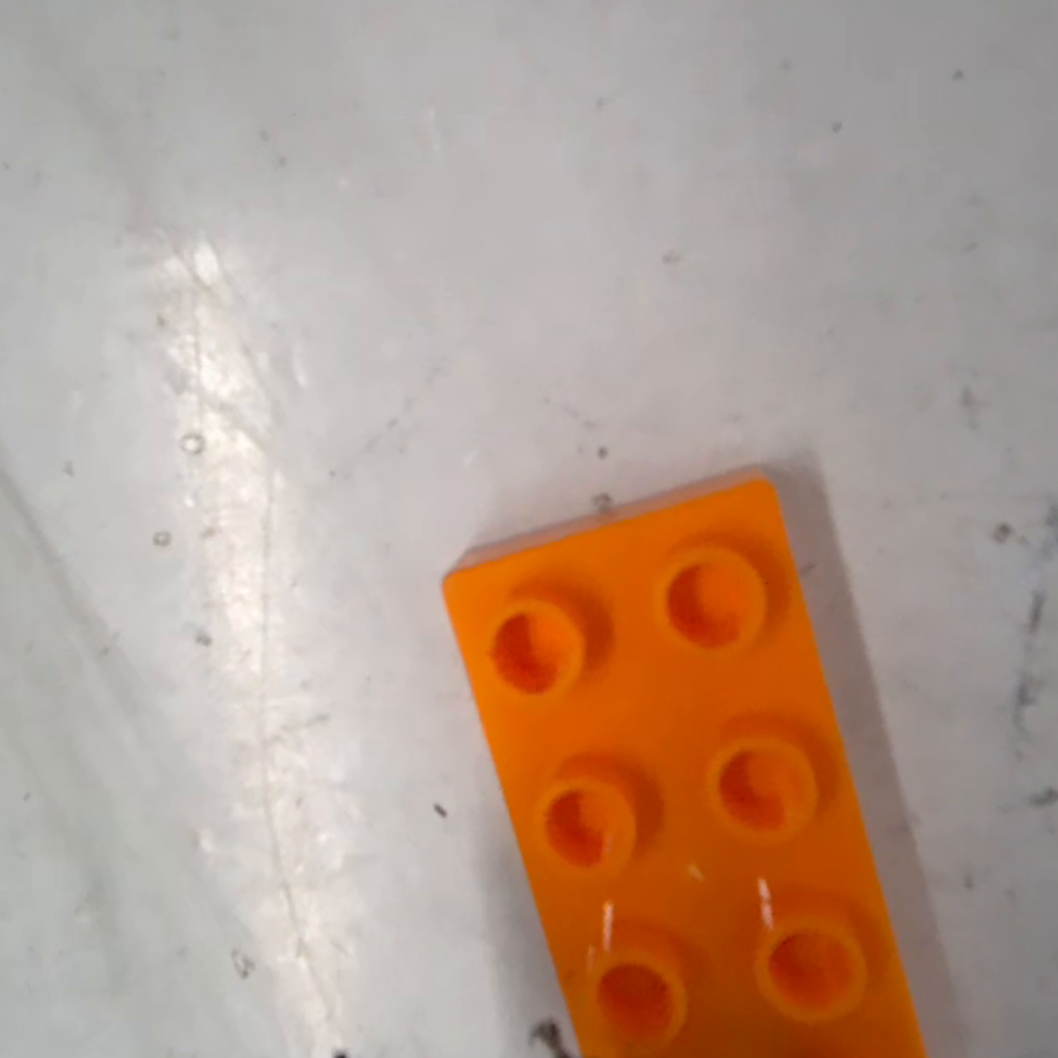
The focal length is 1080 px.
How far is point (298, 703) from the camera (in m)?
0.118
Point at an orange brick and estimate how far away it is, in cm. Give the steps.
Location: (640, 635)
Edge pixels: (539, 910), (863, 820)
Apparent size = √((863 - 539)² + (910 - 820)²) = 336 px
Physical size ≈ 3.1 cm
Distance from the camera = focal length · physical size / apparent size = 1080 · 3.1 / 336 = 10.0 cm
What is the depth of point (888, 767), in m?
0.105
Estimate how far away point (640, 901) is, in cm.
10.2
